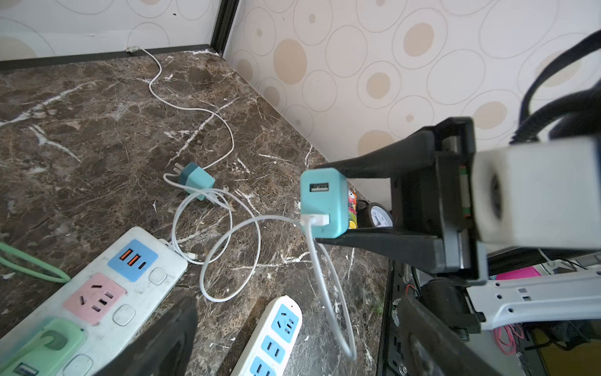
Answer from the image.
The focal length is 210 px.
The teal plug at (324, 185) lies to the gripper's right.
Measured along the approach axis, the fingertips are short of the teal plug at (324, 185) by 5.3 cm.
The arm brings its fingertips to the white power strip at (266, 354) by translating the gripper 3.7 cm left, 20.0 cm down and 8.5 cm forward.
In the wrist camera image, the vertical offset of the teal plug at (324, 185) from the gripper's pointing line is 3.2 cm up.
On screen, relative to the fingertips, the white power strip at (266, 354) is lower.
